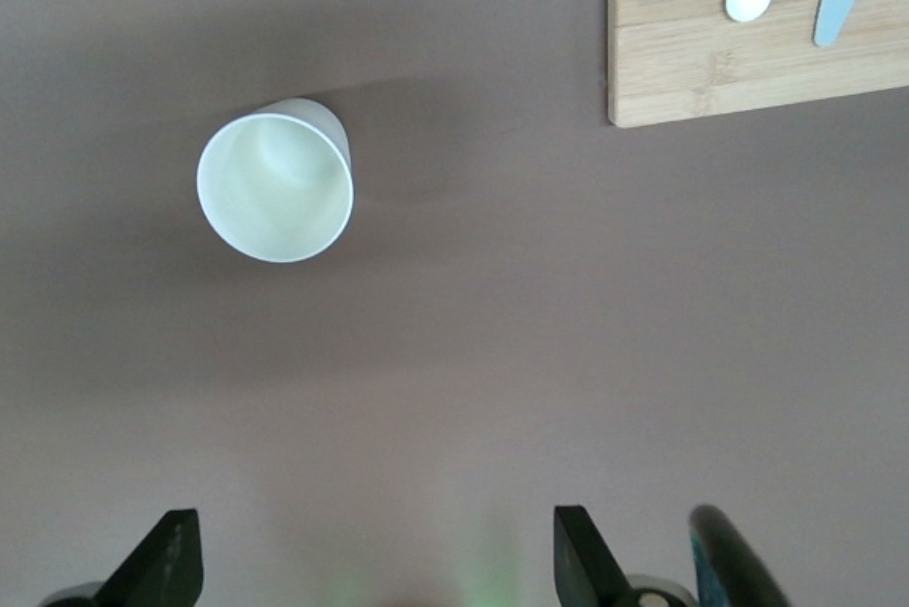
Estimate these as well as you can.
Horizontally in the image, which side of the gripper is the wooden cutting board @ (x=683, y=61) on? Answer in JSON.

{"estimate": "right"}

Which way along the image's horizontal axis does the wooden cutting board @ (x=683, y=61) need to go to meet the cup @ (x=276, y=185)? Reply with left or right. Answer in JSON.

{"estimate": "left"}

To steer the gripper away from the cup @ (x=276, y=185), which vertical direction in the image is correct? Answer in JSON.

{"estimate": "down"}

On the screen, to get to the cup @ (x=276, y=185), which vertical direction does the wooden cutting board @ (x=683, y=61) need to take? Answer in JSON.

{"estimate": "down"}

